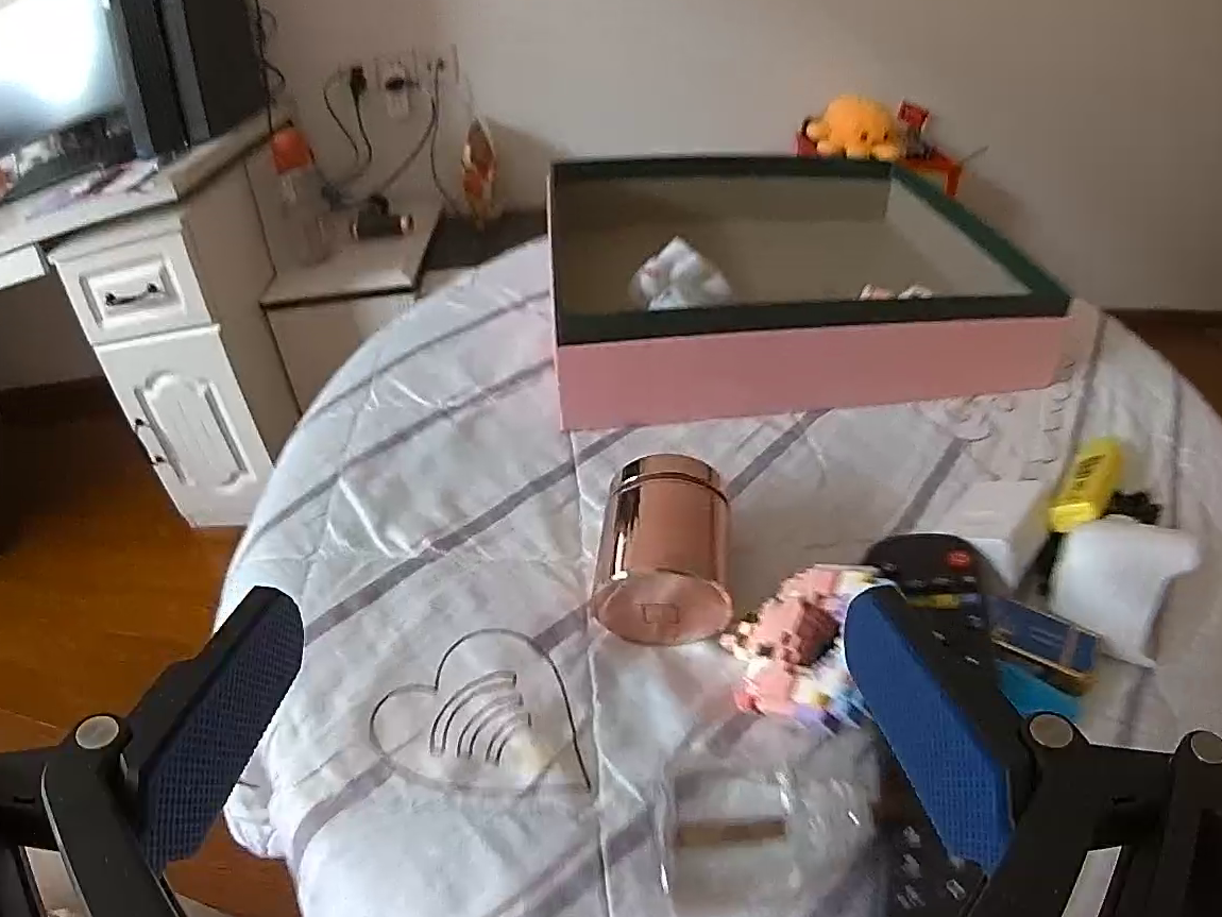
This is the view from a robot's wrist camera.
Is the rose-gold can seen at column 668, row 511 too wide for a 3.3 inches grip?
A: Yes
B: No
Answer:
B: No
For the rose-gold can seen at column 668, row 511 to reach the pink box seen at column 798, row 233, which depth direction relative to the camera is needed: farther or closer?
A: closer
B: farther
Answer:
B: farther
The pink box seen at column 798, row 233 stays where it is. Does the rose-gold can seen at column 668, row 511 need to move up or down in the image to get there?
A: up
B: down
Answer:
A: up
